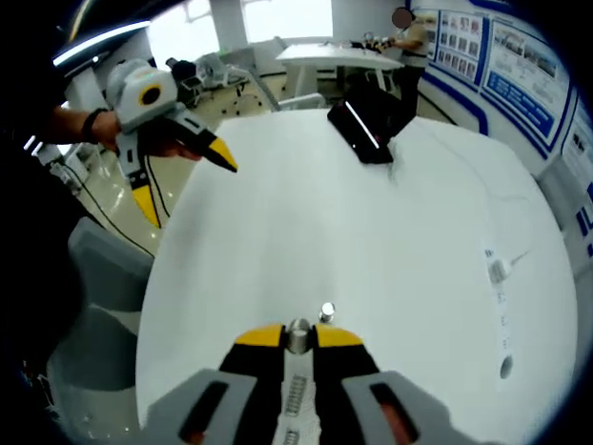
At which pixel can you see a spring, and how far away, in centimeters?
(295,400), 15.6 centimeters

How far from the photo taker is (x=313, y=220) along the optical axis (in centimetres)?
29.9

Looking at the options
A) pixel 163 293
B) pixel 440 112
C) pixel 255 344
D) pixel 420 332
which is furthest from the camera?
pixel 440 112

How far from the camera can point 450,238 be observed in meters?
0.255

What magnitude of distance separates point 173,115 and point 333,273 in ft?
0.944

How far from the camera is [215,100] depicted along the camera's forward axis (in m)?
2.836

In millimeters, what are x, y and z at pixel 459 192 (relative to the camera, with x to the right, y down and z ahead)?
(334, -68, 309)

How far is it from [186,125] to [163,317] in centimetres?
26.8

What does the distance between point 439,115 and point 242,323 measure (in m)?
3.300

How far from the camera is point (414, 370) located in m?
0.160

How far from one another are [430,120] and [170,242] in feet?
2.550

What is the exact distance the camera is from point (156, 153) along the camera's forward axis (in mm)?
204

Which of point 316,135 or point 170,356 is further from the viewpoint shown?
point 316,135

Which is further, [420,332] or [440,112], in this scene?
[440,112]

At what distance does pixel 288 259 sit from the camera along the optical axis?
0.266m

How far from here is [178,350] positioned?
0.645 ft

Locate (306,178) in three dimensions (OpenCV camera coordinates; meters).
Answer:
(0.018, -0.079, 0.352)

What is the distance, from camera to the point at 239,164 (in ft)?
1.306
